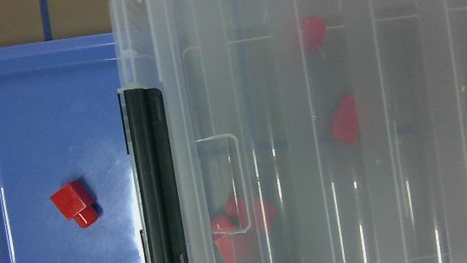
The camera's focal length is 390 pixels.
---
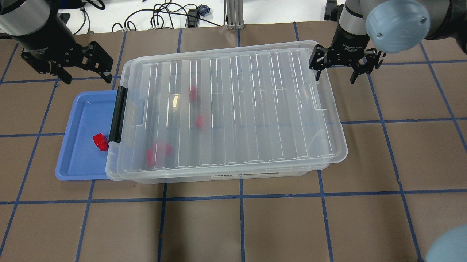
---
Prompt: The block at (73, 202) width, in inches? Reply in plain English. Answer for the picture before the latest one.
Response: The block at (73, 202) has a width of 1.6 inches.

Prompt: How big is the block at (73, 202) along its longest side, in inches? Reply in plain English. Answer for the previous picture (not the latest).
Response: The physical length of the block at (73, 202) comes to roughly 2.3 inches.

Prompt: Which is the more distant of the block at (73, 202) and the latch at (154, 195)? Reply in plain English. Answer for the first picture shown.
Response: Between the block at (73, 202) and the latch at (154, 195), the one lying at greater depth is the block.

